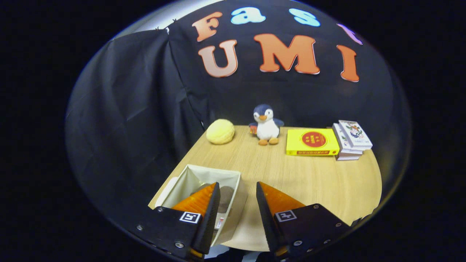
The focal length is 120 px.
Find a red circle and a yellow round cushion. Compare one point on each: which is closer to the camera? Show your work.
Red circle: pixel (312, 142), depth: about 49.3 cm
Yellow round cushion: pixel (220, 131), depth: about 64.7 cm
Depths: 49.3 < 64.7
Closer: red circle
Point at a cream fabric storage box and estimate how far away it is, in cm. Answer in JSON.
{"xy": [229, 178], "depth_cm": 32.5}
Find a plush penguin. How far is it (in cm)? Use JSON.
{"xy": [267, 124], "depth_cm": 59.3}
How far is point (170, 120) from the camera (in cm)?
98.6
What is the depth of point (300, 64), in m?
0.497
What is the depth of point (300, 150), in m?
0.485
